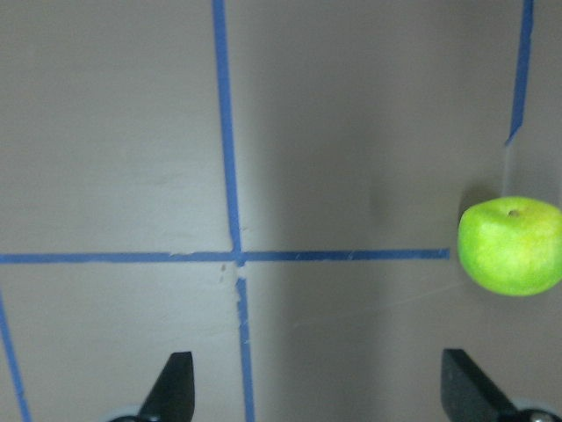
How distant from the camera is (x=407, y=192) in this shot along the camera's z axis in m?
0.35

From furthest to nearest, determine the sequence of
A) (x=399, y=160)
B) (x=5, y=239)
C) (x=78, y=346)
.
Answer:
(x=78, y=346)
(x=5, y=239)
(x=399, y=160)

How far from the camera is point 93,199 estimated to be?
36.3cm

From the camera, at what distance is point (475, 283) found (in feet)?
1.24

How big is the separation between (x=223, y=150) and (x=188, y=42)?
0.09 m

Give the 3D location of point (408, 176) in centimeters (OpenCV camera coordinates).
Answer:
(10.8, -3.1, 35.1)

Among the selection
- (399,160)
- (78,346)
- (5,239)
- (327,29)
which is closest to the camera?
(327,29)

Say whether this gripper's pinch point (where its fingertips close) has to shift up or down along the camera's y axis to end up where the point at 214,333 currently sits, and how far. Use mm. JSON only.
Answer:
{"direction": "down", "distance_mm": 60}

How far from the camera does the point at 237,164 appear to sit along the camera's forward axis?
0.35m

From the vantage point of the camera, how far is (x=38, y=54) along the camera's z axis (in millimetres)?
332

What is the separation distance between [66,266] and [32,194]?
0.237 ft

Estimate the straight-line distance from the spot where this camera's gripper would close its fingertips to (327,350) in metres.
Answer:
0.25

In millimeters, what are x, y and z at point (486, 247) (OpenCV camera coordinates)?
(156, 27, 313)

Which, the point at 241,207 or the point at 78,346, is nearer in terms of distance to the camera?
the point at 241,207

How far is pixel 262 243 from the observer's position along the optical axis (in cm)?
37.1

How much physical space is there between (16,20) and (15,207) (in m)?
0.16

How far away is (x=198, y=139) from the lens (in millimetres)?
347

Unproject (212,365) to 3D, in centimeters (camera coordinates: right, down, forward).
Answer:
(-7.0, 15.3, 40.7)

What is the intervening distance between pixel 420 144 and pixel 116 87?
0.846 feet

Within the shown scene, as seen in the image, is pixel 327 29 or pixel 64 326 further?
pixel 64 326

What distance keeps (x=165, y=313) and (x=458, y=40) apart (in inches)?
13.80

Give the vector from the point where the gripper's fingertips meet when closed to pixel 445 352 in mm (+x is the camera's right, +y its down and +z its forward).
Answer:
(44, -8, -18)

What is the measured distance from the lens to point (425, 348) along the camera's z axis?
0.40 m

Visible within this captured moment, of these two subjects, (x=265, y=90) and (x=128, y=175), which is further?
(x=128, y=175)

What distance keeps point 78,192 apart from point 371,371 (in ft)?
1.06

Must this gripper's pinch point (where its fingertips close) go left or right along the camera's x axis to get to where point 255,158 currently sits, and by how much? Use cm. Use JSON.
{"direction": "left", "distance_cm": 3.7}

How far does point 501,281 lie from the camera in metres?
0.31
